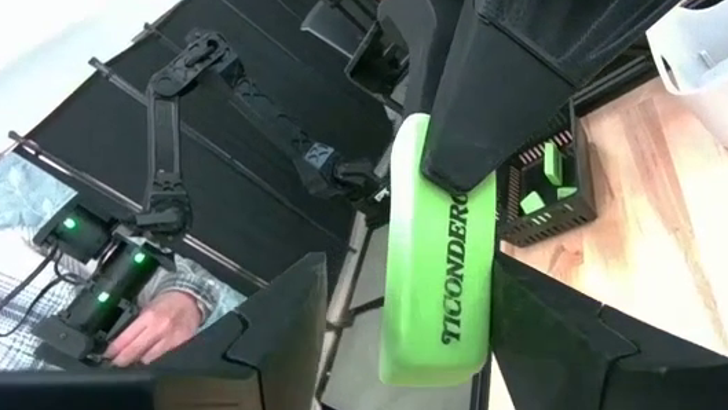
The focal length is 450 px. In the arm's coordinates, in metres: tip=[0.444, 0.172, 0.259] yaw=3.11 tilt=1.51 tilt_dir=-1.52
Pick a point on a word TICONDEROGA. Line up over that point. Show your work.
Word TICONDEROGA: at (454, 260)
Where the gripper would land: below the picture
Error right in the picture ≈ 0.014 m
Error up in the picture ≈ -0.012 m, after correcting for the viewing angle (in raw pixels, the point is above the landing spot)
Picture right, in the arm's axes = (cos(yaw), sin(yaw)) = (cos(3.11), sin(3.11)) = (-1.000, 0.032)
Picture up, in the arm's axes = (-sin(yaw), cos(yaw)) = (-0.032, -1.000)
Move = error right × picture right + error up × picture up = 0.014 × (-1.000, 0.032) + (-0.012) × (-0.032, -1.000) = (-0.014, 0.012) m
Goal = tip + move = (0.444, 0.172) + (-0.014, 0.012) = (0.430, 0.184) m
Distance to move = √((-0.014)² + 0.012²) = 0.018 m
Lined up before the move (within 0.02 m)? 0.018 < 0.02, so yes
